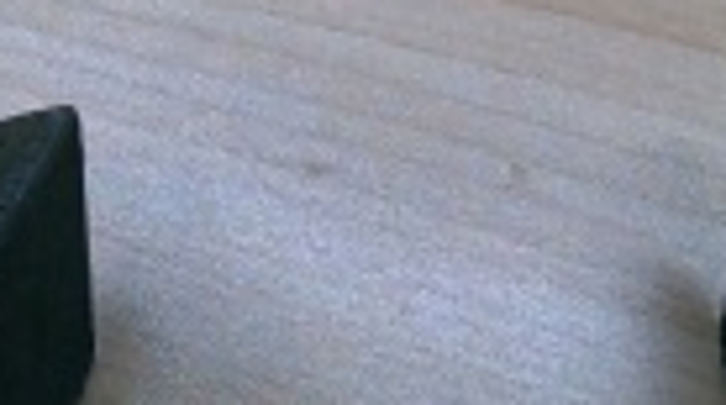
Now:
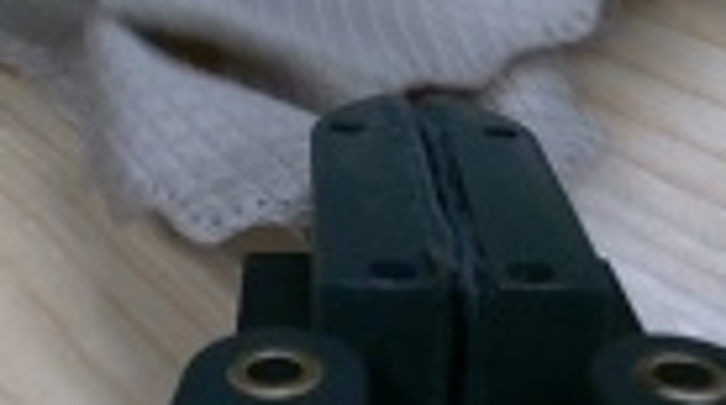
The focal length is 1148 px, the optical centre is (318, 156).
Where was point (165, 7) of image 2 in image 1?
out of view
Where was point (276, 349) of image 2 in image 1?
on the gripper
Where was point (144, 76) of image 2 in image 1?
out of view
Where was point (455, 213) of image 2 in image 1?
on the gripper
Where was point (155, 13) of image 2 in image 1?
out of view
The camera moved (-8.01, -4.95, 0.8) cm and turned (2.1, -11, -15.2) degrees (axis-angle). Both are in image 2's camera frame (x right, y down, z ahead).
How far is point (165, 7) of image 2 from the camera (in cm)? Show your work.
Match in image 1: out of view, so can't triangulate
Depth ≈ 11.7 cm
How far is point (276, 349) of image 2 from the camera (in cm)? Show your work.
Match in image 1: it moves with the camera, so can't triangulate
Depth ≈ 7.3 cm
